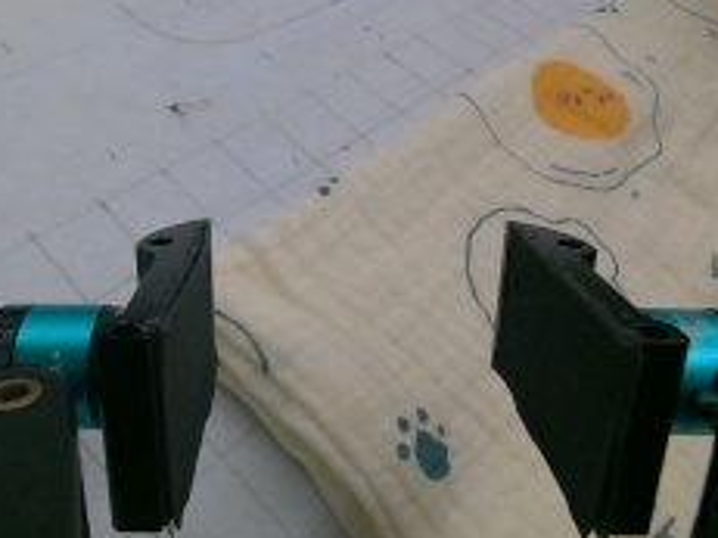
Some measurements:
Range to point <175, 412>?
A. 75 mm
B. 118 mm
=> A
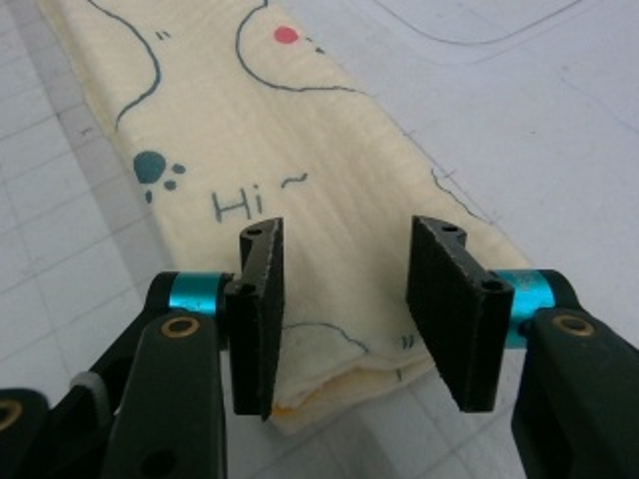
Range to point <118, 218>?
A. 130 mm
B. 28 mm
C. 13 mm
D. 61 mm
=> A
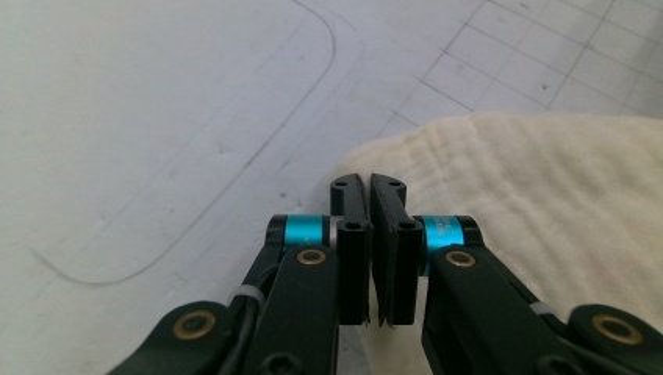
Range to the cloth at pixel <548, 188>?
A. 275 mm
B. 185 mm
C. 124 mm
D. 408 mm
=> C
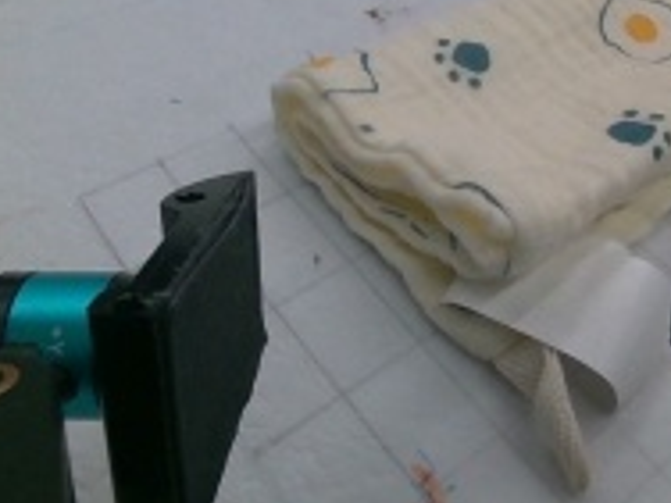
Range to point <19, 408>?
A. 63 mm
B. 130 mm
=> A
